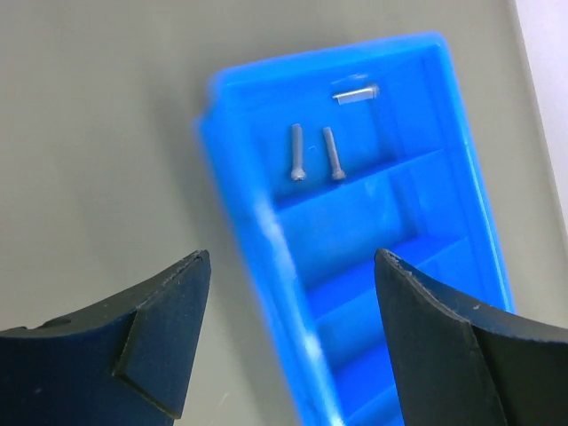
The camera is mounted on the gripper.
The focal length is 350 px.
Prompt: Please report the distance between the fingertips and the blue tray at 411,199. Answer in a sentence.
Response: The gap from the gripper tips to the blue tray at 411,199 is around 24.5 cm.

